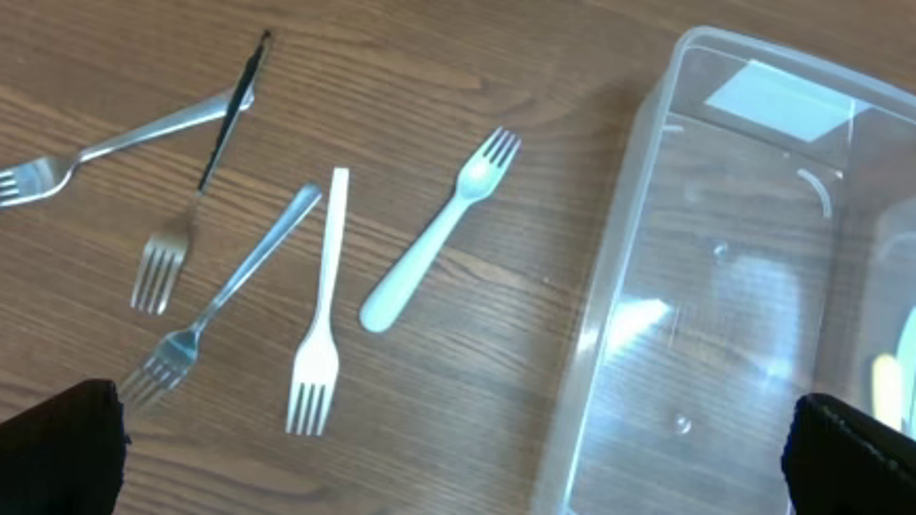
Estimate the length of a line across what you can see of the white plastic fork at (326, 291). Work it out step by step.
True span ≈ 16.8 cm
Edge pixels: (307, 434), (344, 169)
Apparent span = √((344 - 307)² + (434 - 169)²) = 268 px
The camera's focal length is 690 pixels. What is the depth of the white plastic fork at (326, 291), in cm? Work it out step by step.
Depth = focal length × true span / apparent span = 690 × 16.8 / 268 = 43.3 cm
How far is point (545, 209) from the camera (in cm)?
46.7
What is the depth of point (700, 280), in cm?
46.4
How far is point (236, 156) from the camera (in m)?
0.46
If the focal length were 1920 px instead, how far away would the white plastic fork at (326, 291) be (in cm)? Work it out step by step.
Depth = focal length × true span / apparent span = 1920 × 16.8 / 268 = 120.4 cm
